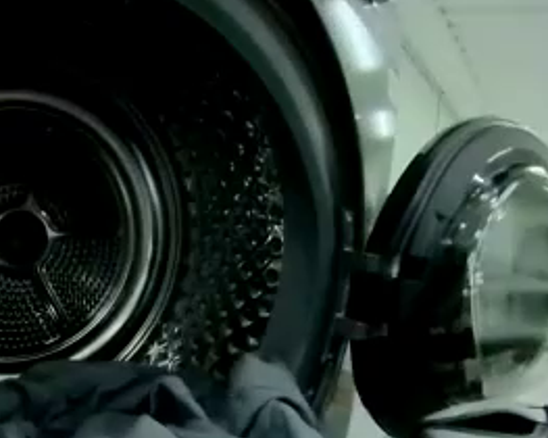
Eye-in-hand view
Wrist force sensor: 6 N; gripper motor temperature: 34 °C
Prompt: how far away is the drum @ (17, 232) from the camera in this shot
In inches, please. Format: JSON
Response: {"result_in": 18.0}

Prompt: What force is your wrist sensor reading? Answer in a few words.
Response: 6 N

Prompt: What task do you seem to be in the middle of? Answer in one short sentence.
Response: I seem to be loading or unloading laundry at a front-loading machine.

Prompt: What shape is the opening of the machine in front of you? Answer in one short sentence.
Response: The opening of the machine is round.

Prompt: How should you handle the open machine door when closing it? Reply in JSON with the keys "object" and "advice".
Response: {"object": "machine door", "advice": "Check that no cloth is caught in the opening, then swing the door gently on its hinge until it shuts."}

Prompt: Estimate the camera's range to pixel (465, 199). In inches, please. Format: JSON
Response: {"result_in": 11.5}

